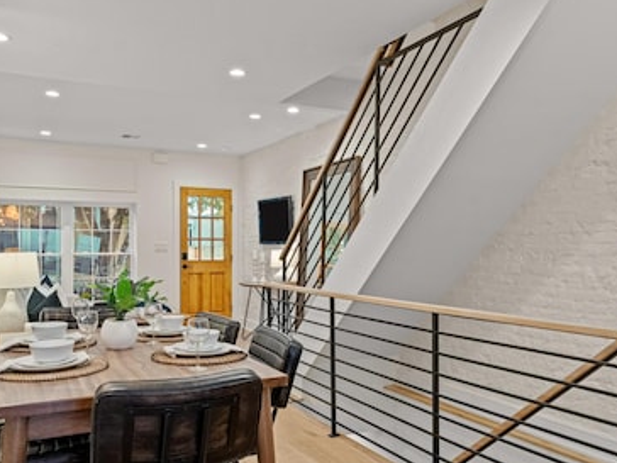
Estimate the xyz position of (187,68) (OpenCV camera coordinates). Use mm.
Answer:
(-886, -1187, 4352)

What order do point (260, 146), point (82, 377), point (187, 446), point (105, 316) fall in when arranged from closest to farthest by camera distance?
point (187, 446), point (82, 377), point (105, 316), point (260, 146)

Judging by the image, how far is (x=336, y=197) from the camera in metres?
6.56

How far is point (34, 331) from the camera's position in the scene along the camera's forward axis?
2.38 m

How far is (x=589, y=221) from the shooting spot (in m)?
3.56

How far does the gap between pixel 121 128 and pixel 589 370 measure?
6167 millimetres

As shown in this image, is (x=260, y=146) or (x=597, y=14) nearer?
(x=597, y=14)

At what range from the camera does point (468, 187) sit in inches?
138

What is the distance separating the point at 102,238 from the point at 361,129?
4495mm

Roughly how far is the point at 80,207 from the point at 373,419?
18.2ft

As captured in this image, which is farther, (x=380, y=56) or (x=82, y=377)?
(x=380, y=56)

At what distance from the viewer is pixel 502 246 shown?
4.19 m

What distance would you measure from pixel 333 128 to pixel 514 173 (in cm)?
330

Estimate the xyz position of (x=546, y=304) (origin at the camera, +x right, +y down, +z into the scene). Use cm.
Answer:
(157, 48, 381)

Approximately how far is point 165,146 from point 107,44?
179 inches

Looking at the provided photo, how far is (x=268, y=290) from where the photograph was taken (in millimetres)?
4512

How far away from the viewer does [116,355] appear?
233 centimetres

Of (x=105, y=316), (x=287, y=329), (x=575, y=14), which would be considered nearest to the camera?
(x=575, y=14)

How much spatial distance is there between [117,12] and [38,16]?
462 mm

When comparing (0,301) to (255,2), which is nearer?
(255,2)

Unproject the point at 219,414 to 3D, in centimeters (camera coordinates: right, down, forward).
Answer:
(-24, 50, 159)

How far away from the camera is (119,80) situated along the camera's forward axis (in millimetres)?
4622

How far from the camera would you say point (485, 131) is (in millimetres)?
3140
